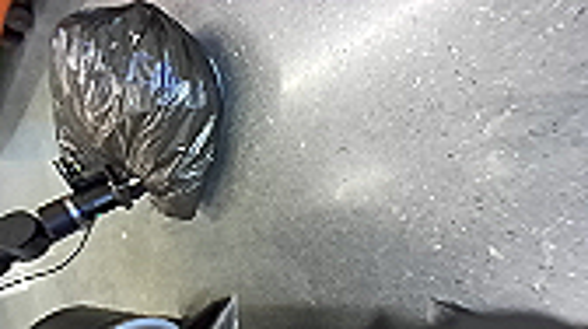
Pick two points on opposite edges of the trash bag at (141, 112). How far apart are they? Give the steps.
True size: about 25.5 cm
Edges: (54, 112), (218, 112)
Size in the image = 218 - 54 = 164 px
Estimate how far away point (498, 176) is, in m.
0.322
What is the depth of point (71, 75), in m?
0.447
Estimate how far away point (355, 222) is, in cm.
42.5
